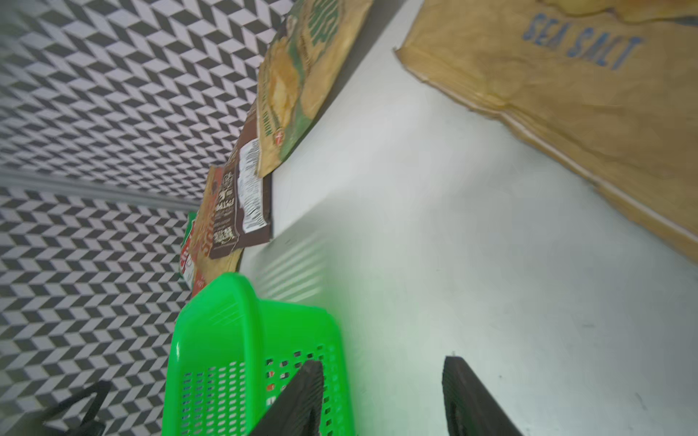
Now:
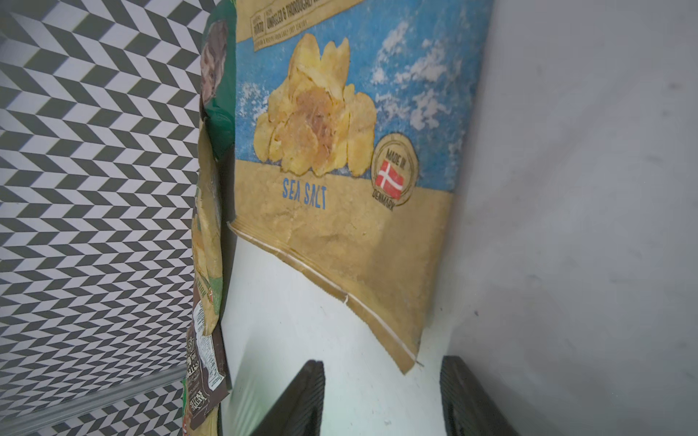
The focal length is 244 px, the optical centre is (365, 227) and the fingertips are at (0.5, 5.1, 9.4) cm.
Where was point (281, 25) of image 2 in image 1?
out of view
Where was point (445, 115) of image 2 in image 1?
out of view
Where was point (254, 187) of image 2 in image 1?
[470, 12]
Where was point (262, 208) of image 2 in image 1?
[478, 42]
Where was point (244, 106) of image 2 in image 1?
out of view
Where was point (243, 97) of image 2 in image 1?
out of view
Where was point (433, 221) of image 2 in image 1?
out of view
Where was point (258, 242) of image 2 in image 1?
[438, 87]
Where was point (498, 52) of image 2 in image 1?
out of view
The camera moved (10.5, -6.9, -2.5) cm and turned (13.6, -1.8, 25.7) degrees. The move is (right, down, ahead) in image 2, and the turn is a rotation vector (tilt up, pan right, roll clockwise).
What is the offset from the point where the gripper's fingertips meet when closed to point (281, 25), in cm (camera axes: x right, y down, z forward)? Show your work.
Match in image 1: out of view, so can't triangulate
Depth ≈ 15.7 cm
Right of the camera ≈ -5.5 cm
Down from the camera ≈ -12.2 cm
Offset = (right, down, depth) - fingertips = (-5.5, -12.2, 15.7) - (0.5, 5.1, 9.4) = (-6.0, -17.3, 6.3) cm
Between the fingers? no
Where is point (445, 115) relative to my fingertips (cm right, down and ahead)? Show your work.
Match in image 1: out of view, so can't triangulate
Depth ≈ 8.8 cm
Right of the camera ≈ 2.9 cm
Down from the camera ≈ -3.8 cm
Offset = (right, down, depth) - fingertips = (2.9, -3.8, 8.8) - (0.5, 5.1, 9.4) = (2.4, -8.9, -0.6) cm
Between the fingers? no
